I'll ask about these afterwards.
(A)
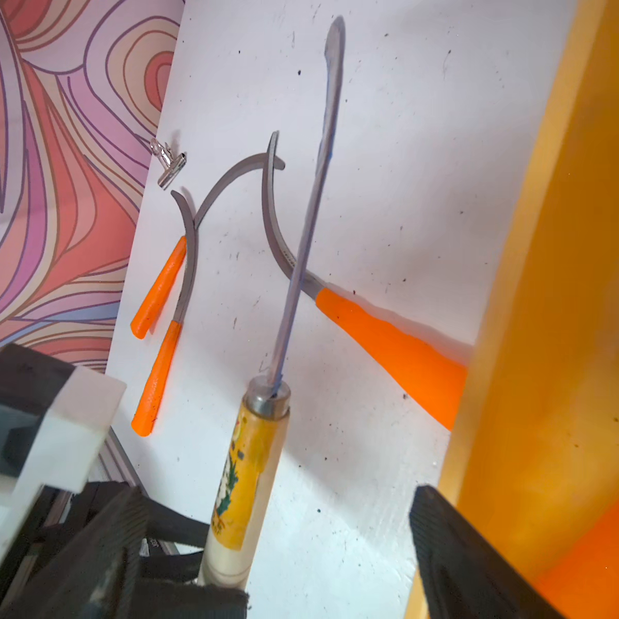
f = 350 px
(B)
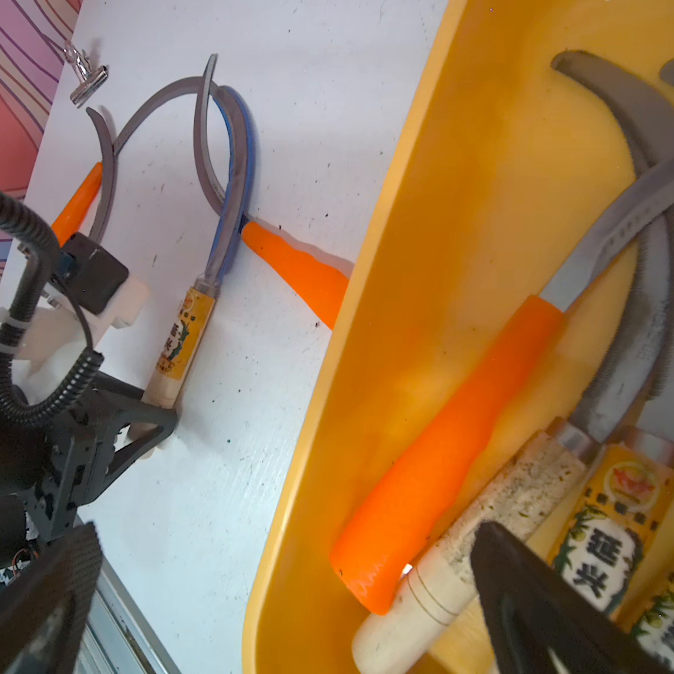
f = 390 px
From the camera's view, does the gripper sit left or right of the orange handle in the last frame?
left
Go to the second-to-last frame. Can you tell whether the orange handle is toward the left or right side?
left
